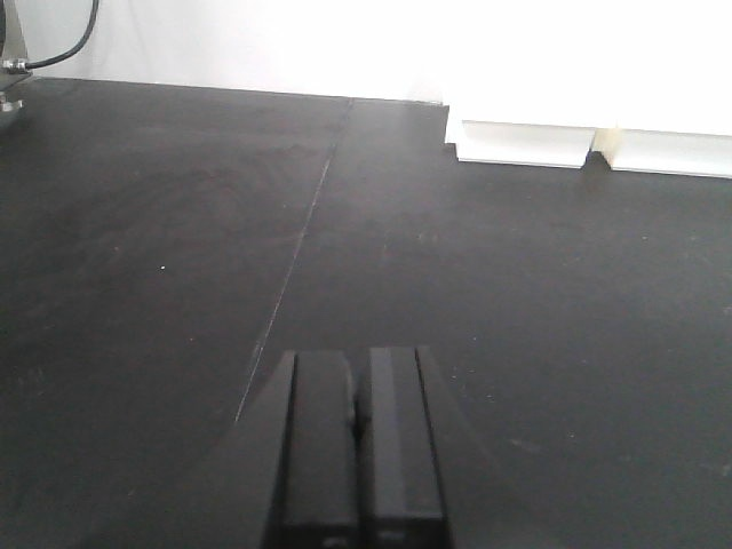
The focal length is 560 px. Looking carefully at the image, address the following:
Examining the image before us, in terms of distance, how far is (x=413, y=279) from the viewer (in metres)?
0.414

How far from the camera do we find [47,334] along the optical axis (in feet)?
1.159

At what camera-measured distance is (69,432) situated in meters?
0.292

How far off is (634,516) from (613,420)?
57 mm

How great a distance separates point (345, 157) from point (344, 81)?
0.743 ft

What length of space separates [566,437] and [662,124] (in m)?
0.375

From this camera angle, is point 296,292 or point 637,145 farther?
point 637,145

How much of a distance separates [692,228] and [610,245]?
3.62 inches

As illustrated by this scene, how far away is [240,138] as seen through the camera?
639mm

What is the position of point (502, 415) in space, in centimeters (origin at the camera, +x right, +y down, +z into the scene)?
(8.1, 9.2, 31.0)

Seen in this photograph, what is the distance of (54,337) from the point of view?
0.351m

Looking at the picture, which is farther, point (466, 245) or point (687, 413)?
point (466, 245)

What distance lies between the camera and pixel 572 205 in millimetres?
523

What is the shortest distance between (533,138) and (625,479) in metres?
0.377

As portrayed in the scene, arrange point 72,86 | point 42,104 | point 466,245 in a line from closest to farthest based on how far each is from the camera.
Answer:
1. point 466,245
2. point 42,104
3. point 72,86

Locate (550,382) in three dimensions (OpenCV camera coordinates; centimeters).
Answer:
(11.5, 7.9, 33.3)

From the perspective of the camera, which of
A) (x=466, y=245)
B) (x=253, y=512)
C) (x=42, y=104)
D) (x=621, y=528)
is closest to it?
(x=253, y=512)

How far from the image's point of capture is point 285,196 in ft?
1.708

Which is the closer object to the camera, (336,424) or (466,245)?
(336,424)

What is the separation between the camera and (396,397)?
94 millimetres

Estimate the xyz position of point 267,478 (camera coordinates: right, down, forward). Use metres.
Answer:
(-0.011, 0.029, 0.072)

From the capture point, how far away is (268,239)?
456 millimetres
